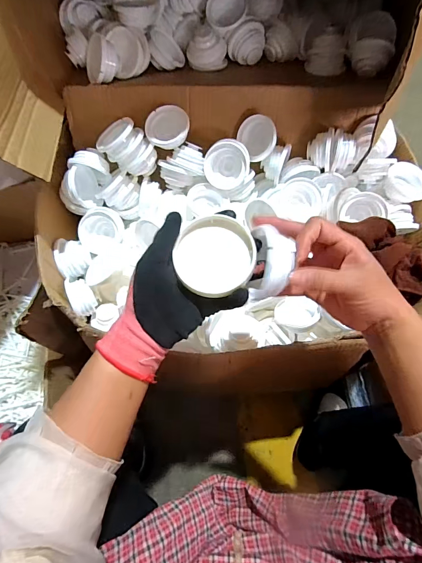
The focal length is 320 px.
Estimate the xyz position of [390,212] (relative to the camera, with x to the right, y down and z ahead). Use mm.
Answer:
(292, -112, 522)

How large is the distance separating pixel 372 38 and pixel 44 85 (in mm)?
545

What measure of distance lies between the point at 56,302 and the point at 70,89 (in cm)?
35.4

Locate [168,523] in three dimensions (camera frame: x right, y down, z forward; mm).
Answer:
(-51, 287, 380)

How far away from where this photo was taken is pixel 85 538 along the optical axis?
270 millimetres

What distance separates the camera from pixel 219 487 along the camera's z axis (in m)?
0.45

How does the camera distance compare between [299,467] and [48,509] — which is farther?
[299,467]

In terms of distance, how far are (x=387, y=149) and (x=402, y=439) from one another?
47.1 centimetres

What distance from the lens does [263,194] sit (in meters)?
0.60

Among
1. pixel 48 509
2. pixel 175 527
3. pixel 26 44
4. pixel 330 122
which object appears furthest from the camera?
pixel 330 122

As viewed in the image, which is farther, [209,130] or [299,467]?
[299,467]

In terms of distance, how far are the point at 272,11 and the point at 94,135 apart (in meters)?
0.40

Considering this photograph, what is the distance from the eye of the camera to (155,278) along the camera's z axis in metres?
0.30

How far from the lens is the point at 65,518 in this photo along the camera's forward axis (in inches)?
10.17

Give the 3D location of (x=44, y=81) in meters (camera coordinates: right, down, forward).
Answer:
(-0.264, -0.317, 0.507)

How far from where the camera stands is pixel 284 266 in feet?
1.01

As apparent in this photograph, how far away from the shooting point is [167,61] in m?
0.58

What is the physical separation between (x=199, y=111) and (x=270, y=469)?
2.593ft

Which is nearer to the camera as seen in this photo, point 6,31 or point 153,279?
point 153,279

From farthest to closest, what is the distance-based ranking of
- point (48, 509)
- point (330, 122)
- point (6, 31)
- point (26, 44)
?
point (330, 122) > point (26, 44) > point (6, 31) > point (48, 509)

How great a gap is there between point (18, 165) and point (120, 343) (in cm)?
28.2

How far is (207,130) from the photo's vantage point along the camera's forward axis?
63.7 centimetres

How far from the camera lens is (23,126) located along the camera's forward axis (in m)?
0.44
